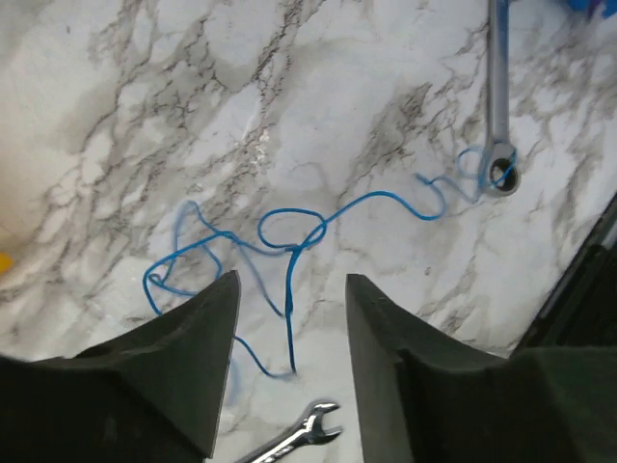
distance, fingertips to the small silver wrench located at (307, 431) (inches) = 6.3
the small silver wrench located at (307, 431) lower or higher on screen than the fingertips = lower
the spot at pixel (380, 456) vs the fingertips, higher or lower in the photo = lower
